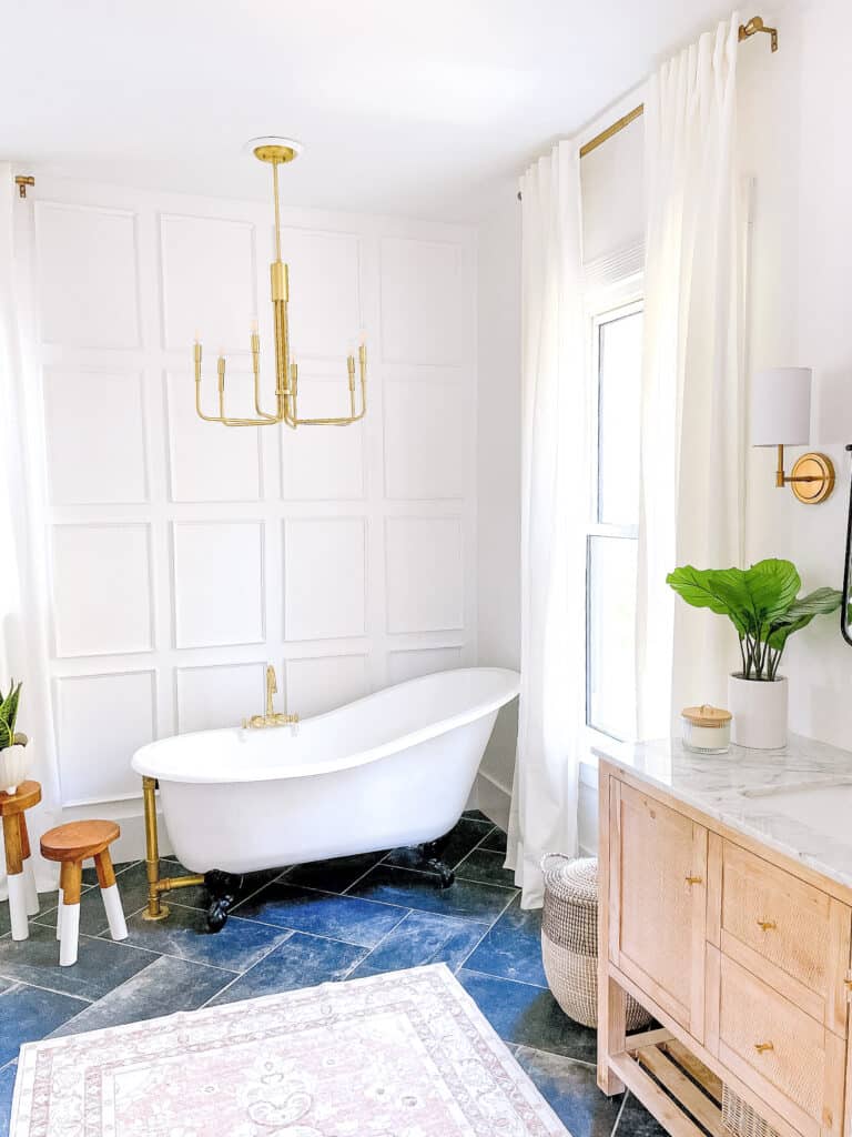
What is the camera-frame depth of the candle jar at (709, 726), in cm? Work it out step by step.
Opposite edges: (682, 729), (731, 729)
Physical size across the line of sight ≈ 11.5 cm
Apparent size = 731 − 682 = 49 px
Focal length ≈ 870 px
Depth = focal length × physical size / apparent size = 870 × 11.5 / 49 = 204.2 cm
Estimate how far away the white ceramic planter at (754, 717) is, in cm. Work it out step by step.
Opposite edges: (758, 680), (758, 750)
Physical size across the line of sight ≈ 16.7 cm
Apparent size = 750 − 680 = 70 px
Depth = focal length × physical size / apparent size = 870 × 16.7 / 70 = 207.6 cm
